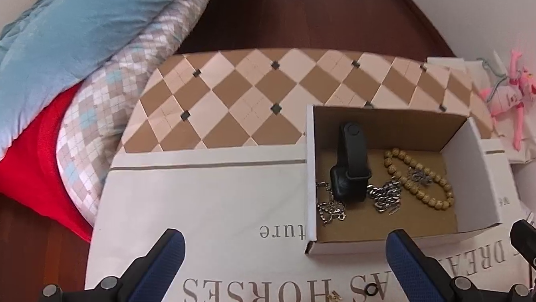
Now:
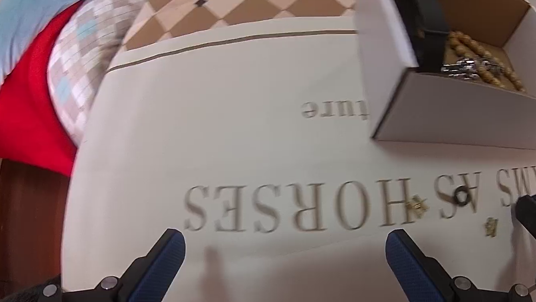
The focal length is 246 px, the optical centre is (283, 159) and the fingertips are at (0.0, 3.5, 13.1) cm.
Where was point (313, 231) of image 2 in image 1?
out of view
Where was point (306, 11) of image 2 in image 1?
[268, 138]
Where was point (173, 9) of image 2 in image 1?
[162, 117]
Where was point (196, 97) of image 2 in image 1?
[185, 213]
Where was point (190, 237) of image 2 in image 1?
out of view
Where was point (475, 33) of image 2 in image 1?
[415, 143]
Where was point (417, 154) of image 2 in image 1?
[338, 262]
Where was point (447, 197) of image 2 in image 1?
[359, 291]
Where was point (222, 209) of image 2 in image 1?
[208, 294]
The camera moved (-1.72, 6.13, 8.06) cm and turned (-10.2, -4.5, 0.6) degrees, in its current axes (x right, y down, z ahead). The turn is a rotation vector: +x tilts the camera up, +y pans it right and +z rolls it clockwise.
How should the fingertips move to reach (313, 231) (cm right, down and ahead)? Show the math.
Same point in image 1: out of view, so can't triangulate
Depth by eye ≈ 13.6 cm
Right of the camera = (x - centre x) * depth / focal length = (313 - 283) * 13.6 / 246 = 1.7 cm
Down from the camera = (y - centre y) * depth / focal length = (231 - 159) * 13.6 / 246 = 4.0 cm
From the fingertips = (right, down, depth) - fingertips = (1.7, 4.0, 13.6) - (0.0, 3.5, 13.1) = (1.7, 0.5, 0.5) cm
Between the fingers? yes
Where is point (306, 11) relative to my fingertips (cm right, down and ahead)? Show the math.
Same point in image 1: (268, 138)
Lens distortion: too large to triangulate
Depth by eye ≈ 19.5 cm
Right of the camera ≈ 2.0 cm
Down from the camera ≈ -13.6 cm
From the fingertips = (right, down, depth) - fingertips = (2.0, -13.6, 19.5) - (0.0, 3.5, 13.1) = (2.0, -17.1, 6.4) cm
Between the fingers? no
